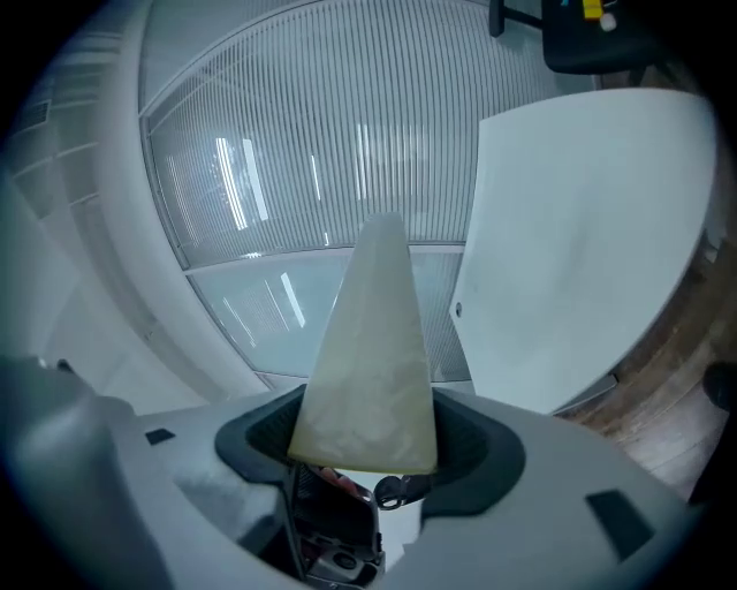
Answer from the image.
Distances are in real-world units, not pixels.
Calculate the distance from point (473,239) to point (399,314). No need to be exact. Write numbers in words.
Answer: twenty-three inches
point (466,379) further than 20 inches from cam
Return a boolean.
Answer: true
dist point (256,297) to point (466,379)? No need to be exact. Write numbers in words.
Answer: sixty-two inches
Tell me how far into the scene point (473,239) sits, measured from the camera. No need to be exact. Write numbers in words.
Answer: twenty-one inches
